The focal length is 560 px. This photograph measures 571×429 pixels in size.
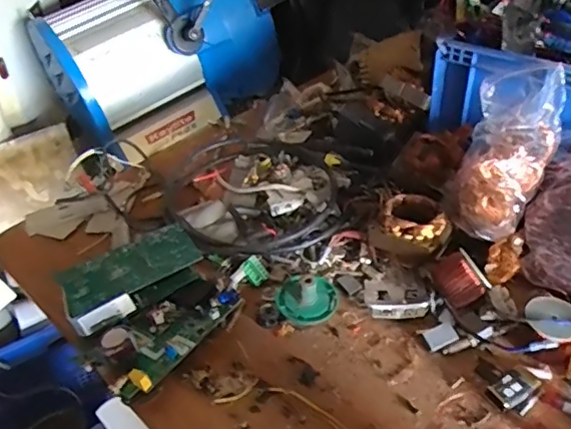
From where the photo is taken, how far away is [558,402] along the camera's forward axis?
0.50m

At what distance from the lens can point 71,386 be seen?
119.1cm

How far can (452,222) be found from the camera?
0.66 meters

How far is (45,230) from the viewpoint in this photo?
746mm

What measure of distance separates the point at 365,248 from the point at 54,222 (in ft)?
1.38

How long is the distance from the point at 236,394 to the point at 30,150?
0.81 metres

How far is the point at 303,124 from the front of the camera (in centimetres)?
87.9

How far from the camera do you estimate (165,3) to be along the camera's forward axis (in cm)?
103.1

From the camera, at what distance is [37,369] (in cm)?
112.3

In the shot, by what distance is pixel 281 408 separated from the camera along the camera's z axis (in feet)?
1.71

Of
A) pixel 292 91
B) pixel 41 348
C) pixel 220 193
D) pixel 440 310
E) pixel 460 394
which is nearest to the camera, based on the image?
pixel 460 394

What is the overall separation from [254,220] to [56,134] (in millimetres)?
631

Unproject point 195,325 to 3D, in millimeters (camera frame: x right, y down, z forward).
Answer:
(-94, 116, 581)

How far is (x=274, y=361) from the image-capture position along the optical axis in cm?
56.2

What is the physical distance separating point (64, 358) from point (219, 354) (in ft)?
2.33

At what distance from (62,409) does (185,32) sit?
84.3cm

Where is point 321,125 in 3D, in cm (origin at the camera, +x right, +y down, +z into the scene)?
(5.6, -14.0, 88.0)

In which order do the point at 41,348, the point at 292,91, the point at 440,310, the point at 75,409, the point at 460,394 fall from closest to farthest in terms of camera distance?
the point at 460,394 < the point at 440,310 < the point at 292,91 < the point at 41,348 < the point at 75,409

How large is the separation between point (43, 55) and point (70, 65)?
0.06m

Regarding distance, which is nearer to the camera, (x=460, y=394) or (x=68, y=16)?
(x=460, y=394)

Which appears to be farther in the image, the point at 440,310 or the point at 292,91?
the point at 292,91

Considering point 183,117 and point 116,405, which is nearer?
point 116,405

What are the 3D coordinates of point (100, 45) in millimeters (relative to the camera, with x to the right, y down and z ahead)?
(-340, -311, 1023)
